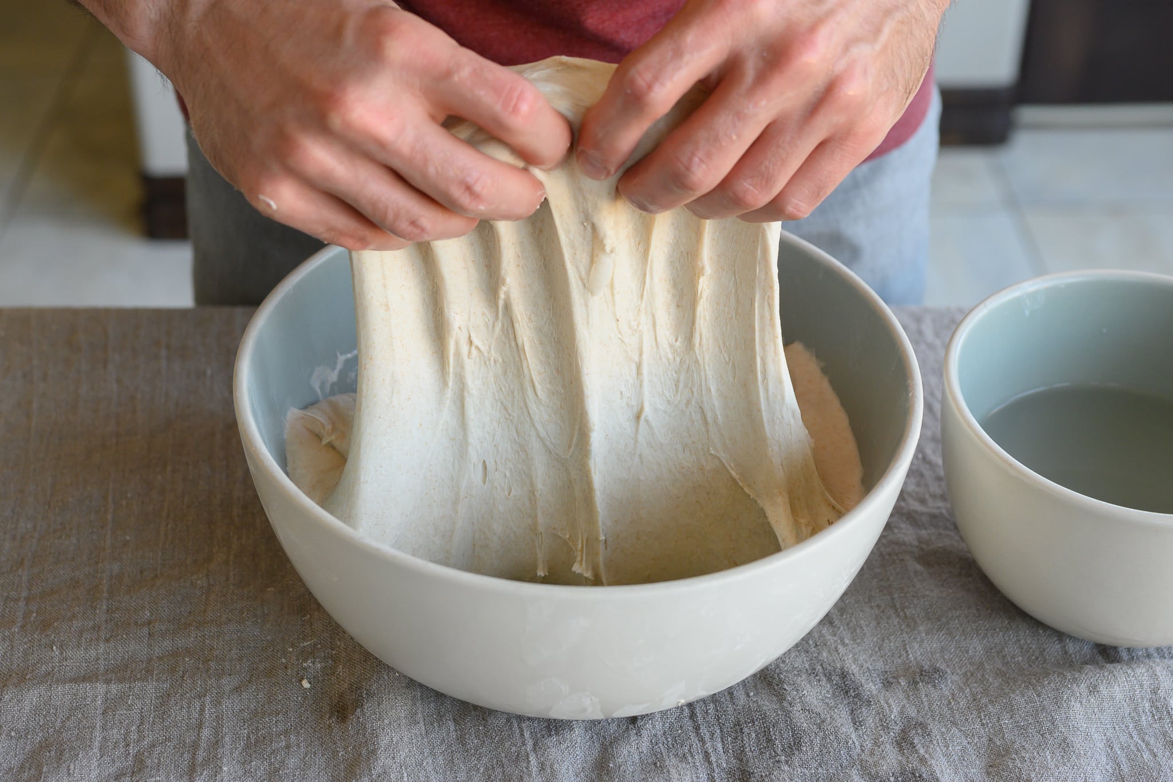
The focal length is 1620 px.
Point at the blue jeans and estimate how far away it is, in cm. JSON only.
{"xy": [833, 226], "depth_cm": 78.9}
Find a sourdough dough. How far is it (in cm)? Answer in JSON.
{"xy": [574, 391], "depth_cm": 54.6}
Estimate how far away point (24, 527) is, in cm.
58.2
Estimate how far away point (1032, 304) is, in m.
0.58
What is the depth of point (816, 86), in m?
0.50
